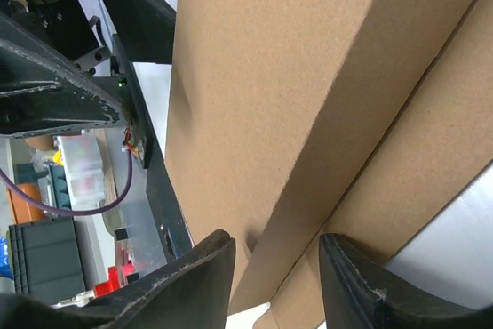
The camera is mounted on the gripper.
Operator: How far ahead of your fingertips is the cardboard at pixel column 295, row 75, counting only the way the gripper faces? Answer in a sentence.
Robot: I'd say 0.4 inches.
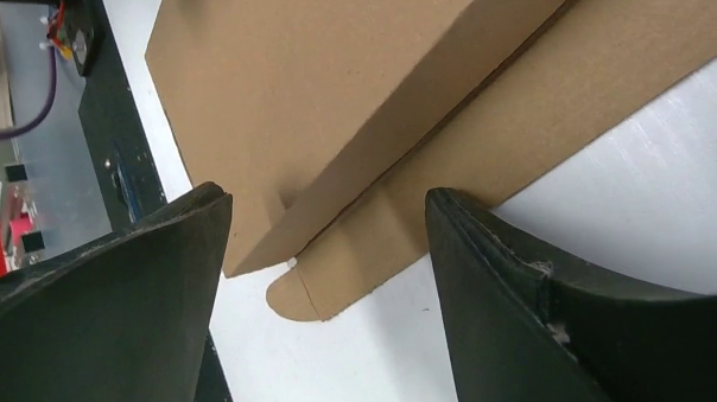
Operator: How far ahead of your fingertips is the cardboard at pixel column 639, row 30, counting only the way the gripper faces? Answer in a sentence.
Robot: I'd say 0.3 inches.
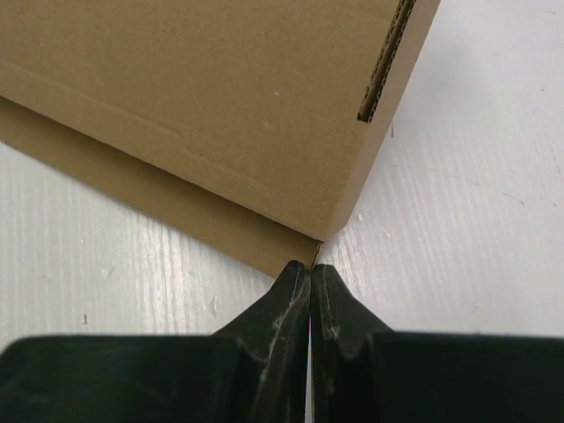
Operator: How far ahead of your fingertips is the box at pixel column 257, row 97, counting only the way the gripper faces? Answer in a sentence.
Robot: I'd say 1.6 inches.
